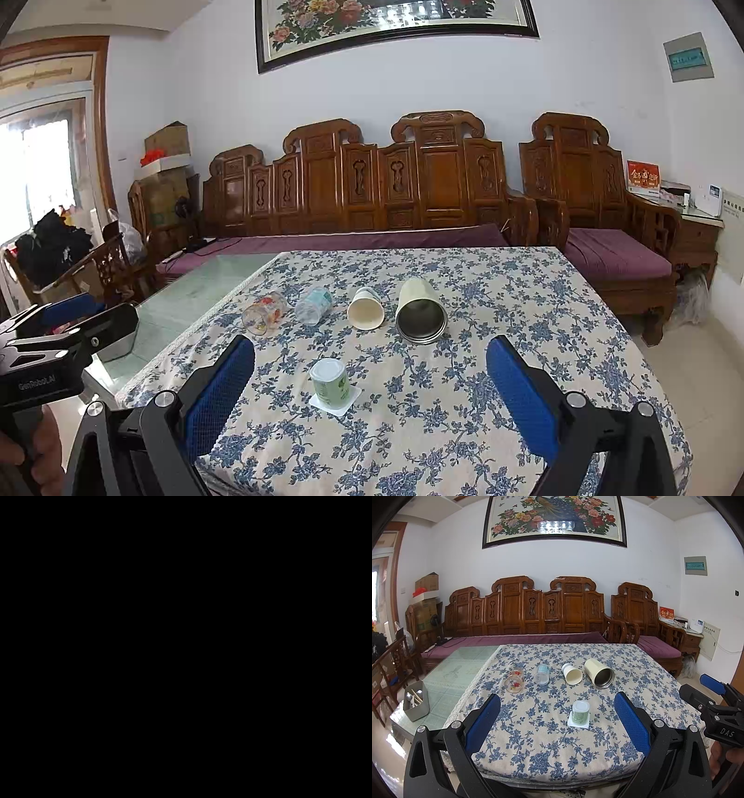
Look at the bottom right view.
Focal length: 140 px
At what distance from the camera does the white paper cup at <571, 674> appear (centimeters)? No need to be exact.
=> about 55 centimeters
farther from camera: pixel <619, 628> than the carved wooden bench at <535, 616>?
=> nope
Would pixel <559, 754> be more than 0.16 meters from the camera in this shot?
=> yep
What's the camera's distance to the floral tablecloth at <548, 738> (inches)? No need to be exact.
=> about 13 inches
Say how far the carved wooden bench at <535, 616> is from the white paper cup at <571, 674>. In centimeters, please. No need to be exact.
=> about 116 centimeters
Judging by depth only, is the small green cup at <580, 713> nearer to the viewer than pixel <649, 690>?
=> yep
